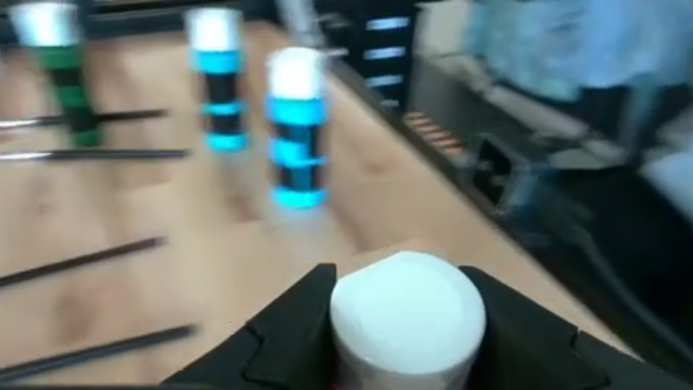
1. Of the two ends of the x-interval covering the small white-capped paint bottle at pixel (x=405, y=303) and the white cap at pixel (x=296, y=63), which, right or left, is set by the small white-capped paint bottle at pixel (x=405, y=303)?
Right
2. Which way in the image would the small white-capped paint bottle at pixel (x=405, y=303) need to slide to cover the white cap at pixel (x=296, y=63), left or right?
Left
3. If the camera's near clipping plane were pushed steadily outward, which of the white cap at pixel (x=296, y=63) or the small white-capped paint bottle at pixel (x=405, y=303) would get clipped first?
The small white-capped paint bottle
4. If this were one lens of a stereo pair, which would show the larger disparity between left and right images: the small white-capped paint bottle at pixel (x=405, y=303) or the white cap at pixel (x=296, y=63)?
The small white-capped paint bottle
